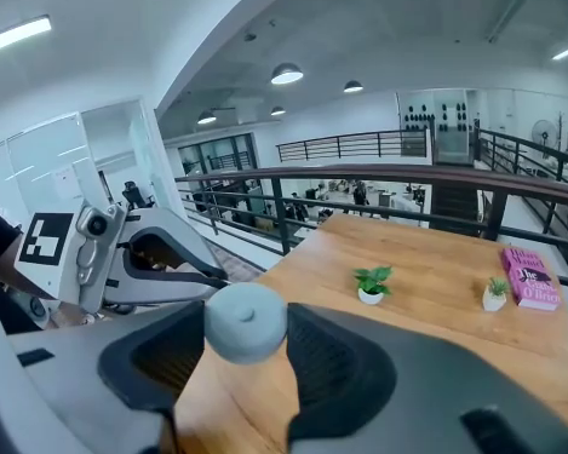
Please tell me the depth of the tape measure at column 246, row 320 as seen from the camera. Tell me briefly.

The camera is separated from the tape measure at column 246, row 320 by 0.09 meters.

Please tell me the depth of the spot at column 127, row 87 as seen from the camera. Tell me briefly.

The camera is separated from the spot at column 127, row 87 by 1.50 meters.

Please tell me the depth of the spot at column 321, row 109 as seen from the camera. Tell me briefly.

The camera is separated from the spot at column 321, row 109 by 5.51 meters.

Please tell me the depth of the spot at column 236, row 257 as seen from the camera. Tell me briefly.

The camera is separated from the spot at column 236, row 257 by 2.09 meters.

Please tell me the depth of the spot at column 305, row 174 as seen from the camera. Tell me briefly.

The camera is separated from the spot at column 305, row 174 by 1.09 meters.

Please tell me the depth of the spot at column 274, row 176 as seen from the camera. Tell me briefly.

The camera is separated from the spot at column 274, row 176 by 1.25 meters.

